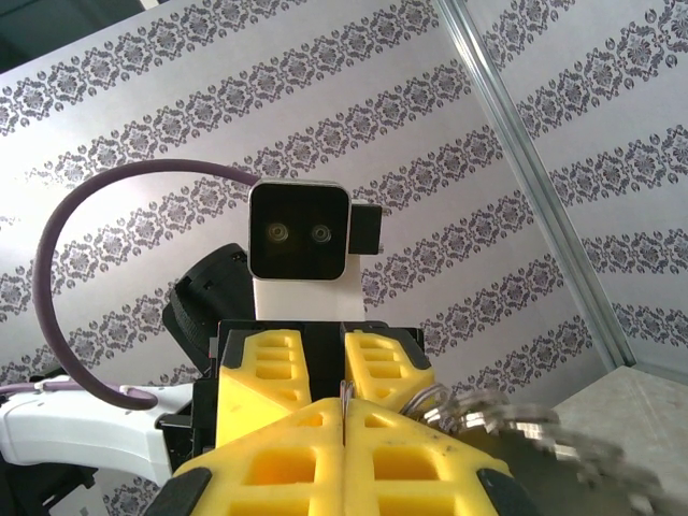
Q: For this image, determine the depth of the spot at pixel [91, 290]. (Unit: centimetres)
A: 70.5 centimetres
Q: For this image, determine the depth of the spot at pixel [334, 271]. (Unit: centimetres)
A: 18.7 centimetres
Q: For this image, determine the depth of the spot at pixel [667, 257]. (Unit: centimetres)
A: 61.5 centimetres
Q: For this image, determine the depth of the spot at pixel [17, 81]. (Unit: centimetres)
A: 69.2 centimetres
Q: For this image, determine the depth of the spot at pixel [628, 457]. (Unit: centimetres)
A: 56.3 centimetres
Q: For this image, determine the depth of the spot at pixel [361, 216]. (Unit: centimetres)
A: 18.5 centimetres
